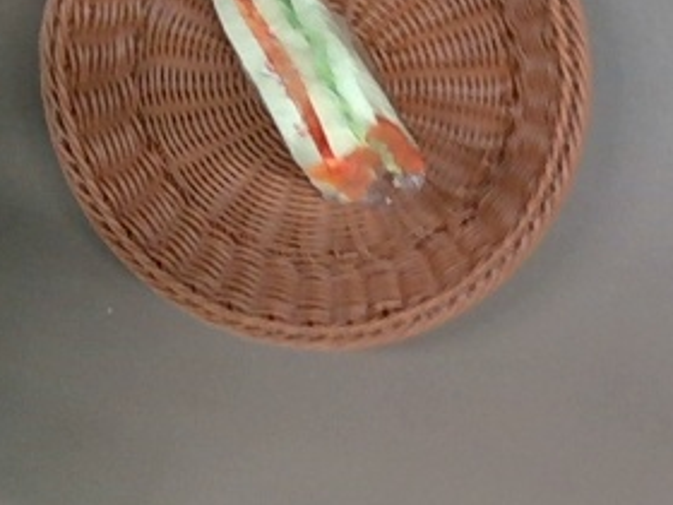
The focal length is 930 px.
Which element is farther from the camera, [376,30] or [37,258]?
[37,258]

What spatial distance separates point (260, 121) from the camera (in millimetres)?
551

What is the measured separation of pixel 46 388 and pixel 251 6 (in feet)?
0.962

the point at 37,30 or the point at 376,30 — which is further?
the point at 37,30

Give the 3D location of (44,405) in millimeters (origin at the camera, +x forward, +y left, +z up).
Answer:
(634, 189, -100)

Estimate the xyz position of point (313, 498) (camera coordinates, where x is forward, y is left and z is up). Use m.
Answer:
(0.631, 0.014, -0.166)

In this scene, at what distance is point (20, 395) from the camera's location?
0.634 meters

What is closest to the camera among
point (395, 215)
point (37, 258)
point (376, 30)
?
point (376, 30)

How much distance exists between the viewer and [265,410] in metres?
0.618

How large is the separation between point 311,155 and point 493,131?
0.144m

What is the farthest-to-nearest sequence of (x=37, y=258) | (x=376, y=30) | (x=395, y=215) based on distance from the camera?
(x=37, y=258)
(x=395, y=215)
(x=376, y=30)

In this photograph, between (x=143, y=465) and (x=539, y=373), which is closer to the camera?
(x=539, y=373)

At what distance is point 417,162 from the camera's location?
51.7 cm

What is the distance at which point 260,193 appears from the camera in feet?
1.859

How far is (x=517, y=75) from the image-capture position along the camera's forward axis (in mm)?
527

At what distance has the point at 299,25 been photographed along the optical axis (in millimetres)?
474

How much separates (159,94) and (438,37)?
0.165 metres

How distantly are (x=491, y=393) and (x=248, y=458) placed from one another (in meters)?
0.167

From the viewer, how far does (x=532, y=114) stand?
20.43 inches

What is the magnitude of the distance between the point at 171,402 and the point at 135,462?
52 mm

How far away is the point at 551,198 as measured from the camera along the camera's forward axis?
19.77 inches

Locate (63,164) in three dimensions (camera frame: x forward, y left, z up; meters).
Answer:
(0.532, 0.147, 0.048)

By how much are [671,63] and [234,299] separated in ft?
0.956
